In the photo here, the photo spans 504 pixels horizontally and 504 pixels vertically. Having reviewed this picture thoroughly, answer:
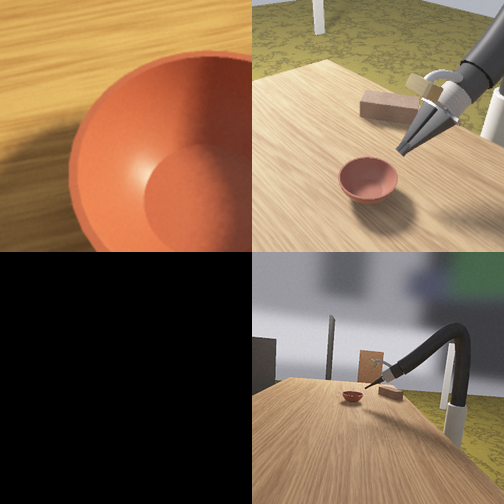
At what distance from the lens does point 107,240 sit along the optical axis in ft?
0.486

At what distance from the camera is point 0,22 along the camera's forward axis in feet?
0.811

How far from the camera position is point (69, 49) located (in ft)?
0.763

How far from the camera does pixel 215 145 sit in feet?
0.619

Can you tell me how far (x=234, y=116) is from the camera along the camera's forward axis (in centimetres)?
18.5

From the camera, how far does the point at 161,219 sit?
17.3cm
